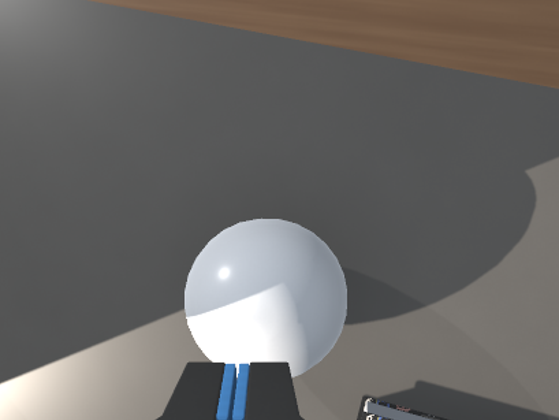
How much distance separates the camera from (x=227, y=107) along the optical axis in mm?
182

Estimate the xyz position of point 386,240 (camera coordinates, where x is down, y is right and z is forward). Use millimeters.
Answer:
(13, 43, 171)

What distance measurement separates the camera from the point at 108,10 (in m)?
0.19

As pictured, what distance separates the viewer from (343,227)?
0.572 ft

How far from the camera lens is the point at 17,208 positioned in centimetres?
19.9

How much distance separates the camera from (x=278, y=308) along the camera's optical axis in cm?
12.3

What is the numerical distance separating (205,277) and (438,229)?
0.305 feet

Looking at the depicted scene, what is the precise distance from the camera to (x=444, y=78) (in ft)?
0.55

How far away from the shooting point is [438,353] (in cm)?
16.8

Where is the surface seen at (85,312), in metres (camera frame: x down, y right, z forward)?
(0.047, -0.088, 0.194)

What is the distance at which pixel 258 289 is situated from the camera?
0.405 ft
